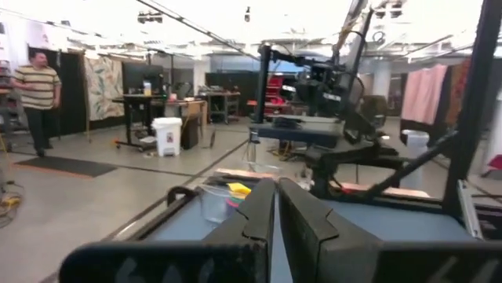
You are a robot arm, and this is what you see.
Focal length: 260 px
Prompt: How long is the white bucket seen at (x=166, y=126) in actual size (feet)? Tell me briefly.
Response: Maybe 1.9 ft.

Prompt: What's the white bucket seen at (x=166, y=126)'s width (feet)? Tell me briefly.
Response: 1.2 ft, roughly.

